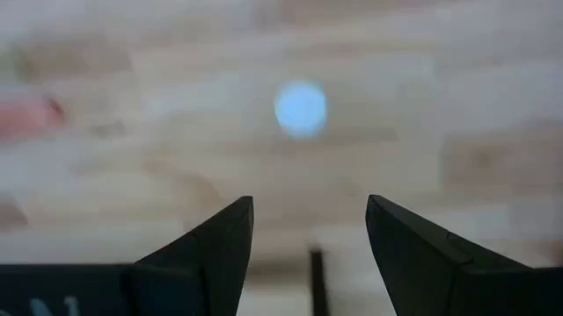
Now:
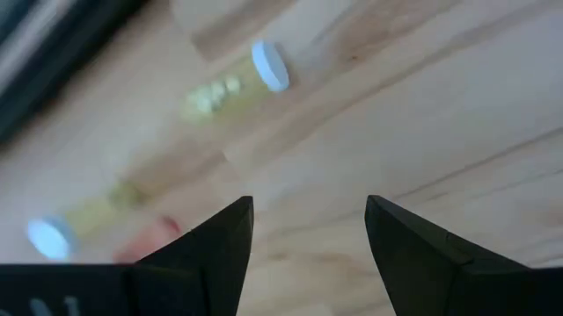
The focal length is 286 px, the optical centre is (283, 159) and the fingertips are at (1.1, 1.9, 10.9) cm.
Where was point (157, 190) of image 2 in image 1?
[51, 71]
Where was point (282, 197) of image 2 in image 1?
[170, 116]
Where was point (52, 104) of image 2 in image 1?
out of view
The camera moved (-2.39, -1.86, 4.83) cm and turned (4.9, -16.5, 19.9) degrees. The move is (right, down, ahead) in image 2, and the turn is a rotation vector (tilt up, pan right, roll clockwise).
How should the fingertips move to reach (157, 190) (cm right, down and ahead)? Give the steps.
Match in image 1: (51, 71)
Lens distortion: small
Without the rotation = (51, 71) rotated by (-4.9, 16.5, -19.9) degrees = (156, 165)
Shift in y = 165 - 190 = -25 px
Pixels from centre = 165 - 159 = 6 px
Depth = (focal length * move down - pixels from centre * move ahead) / shift = (286 * (-1.86) - 6 * 4.83) / (-25) = (-531.96 - 28.98) / (-25) = -560.94 / (-25) = 22.4 cm
Right of the camera = (x - centre x) * depth / focal length = (157 - 283) * 22.4 / 286 = -9.9 cm
Down from the camera = (y - centre y) * depth / focal length = (190 - 159) * 22.4 / 286 = 2.4 cm
From the fingertips = (right, down, depth) - fingertips = (-9.9, 2.4, 22.4) - (1.1, 1.9, 10.9) = (-11.0, 0.5, 11.5) cm
Between the fingers? no
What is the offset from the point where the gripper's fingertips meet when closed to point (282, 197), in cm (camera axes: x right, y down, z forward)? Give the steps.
Match in image 1: (170, 116)
Lens distortion: small
Without the rotation = (170, 116) rotated by (-4.9, 16.5, -19.9) degrees = (253, 167)
Shift in y = 167 - 197 = -30 px
Pixels from centre = 167 - 159 = 8 px
Depth = (focal length * move down - pixels from centre * move ahead) / shift = (286 * (-1.86) - 8 * 4.83) / (-30) = (-531.96 - 38.64) / (-30) = -570.6 / (-30) = 19.0 cm
Right of the camera = (x - centre x) * depth / focal length = (282 - 283) * 19.0 / 286 = -0.1 cm
Down from the camera = (y - centre y) * depth / focal length = (197 - 159) * 19.0 / 286 = 2.5 cm
From the fingertips = (right, down, depth) - fingertips = (-0.1, 2.5, 19.0) - (1.1, 1.9, 10.9) = (-1.2, 0.6, 8.1) cm
Between the fingers? no
